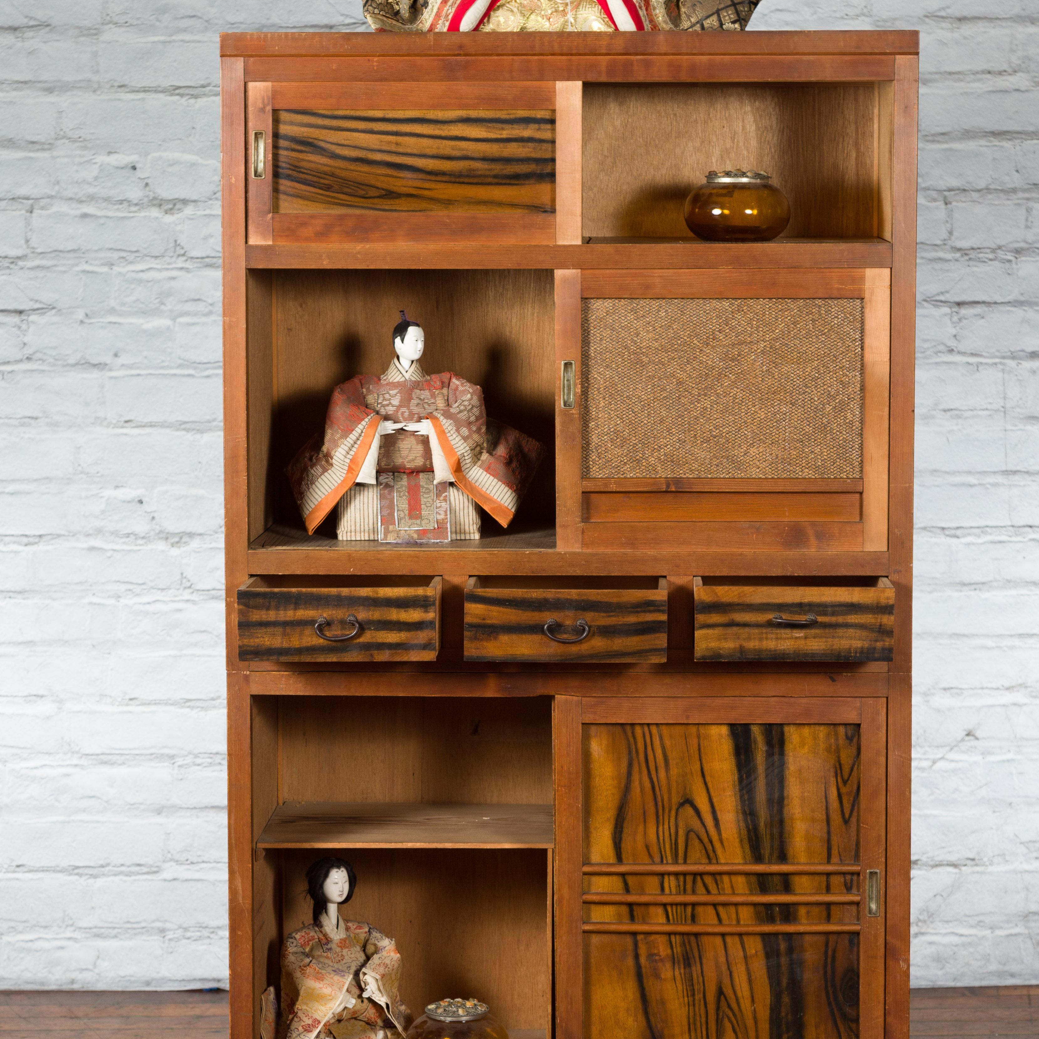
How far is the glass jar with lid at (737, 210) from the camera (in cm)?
223.2
